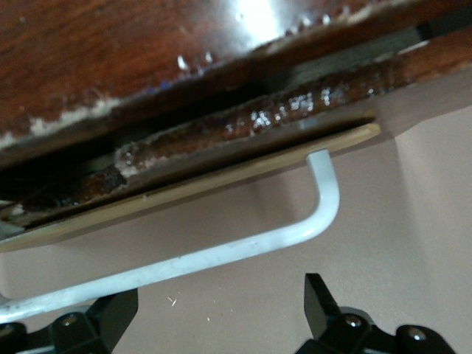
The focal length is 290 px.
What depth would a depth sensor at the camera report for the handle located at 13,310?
10.8 centimeters
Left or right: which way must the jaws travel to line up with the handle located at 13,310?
left
